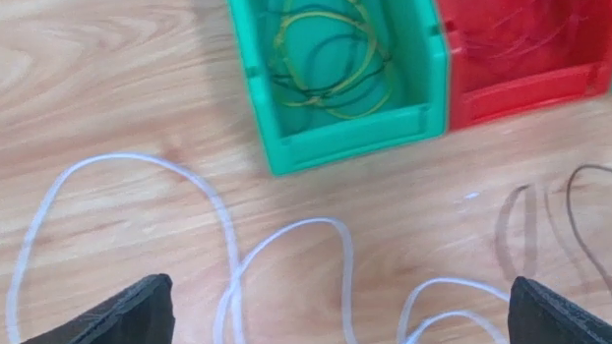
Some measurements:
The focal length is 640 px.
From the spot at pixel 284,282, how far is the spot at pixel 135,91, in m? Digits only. 0.170
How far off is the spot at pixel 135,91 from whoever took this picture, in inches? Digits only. 18.1
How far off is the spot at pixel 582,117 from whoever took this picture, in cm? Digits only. 46.4
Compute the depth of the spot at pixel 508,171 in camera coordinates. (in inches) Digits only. 18.0
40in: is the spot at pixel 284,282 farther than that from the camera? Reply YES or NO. NO
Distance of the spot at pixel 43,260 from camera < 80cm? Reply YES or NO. YES
